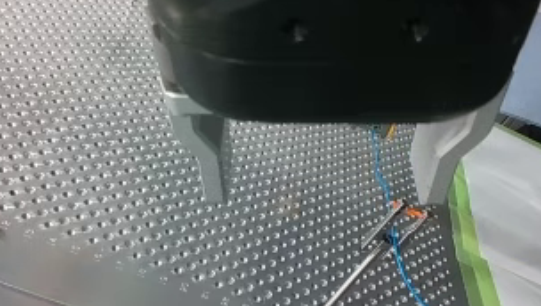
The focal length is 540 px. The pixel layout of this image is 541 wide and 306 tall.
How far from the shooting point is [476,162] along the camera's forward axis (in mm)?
929

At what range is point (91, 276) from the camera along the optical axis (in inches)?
18.14

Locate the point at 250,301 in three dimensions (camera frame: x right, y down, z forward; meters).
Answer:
(-0.019, 0.140, 0.509)

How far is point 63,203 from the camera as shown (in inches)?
19.80

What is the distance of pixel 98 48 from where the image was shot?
70.1 cm

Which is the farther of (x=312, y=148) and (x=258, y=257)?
(x=312, y=148)

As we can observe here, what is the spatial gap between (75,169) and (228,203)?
160 millimetres

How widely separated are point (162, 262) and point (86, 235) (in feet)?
0.23

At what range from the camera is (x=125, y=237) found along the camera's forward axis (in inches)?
19.82

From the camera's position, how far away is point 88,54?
0.69m

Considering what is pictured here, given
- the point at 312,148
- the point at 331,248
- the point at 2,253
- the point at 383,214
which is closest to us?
the point at 2,253

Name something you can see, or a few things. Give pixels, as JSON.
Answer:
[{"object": "thin post", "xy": [365, 260]}, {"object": "blue cable", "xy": [387, 198]}]

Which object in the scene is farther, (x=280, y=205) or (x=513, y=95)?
(x=513, y=95)

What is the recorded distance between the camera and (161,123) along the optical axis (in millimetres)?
645

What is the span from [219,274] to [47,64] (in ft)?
1.07

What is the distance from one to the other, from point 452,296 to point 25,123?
51.3 cm

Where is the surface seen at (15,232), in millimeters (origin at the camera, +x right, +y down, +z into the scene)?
(-215, 67, 462)

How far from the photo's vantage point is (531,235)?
33.10 inches
